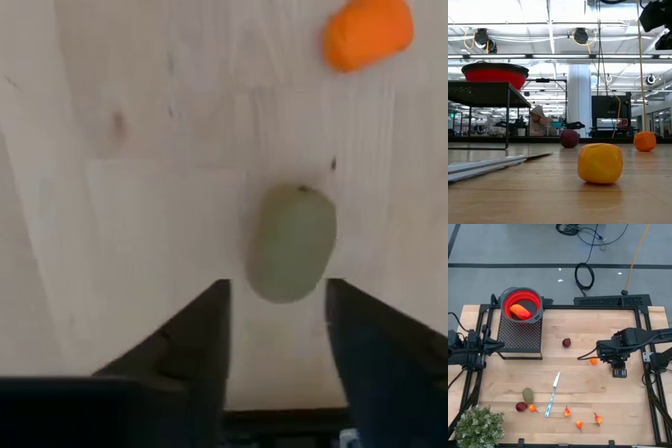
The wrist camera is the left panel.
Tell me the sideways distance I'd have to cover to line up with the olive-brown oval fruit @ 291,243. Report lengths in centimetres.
Right 1.8 cm.
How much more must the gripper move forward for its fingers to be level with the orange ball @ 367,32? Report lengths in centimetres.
11.2 cm.
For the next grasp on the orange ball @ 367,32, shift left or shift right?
Right.
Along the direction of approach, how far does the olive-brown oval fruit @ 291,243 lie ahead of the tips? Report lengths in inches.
4.2 in.
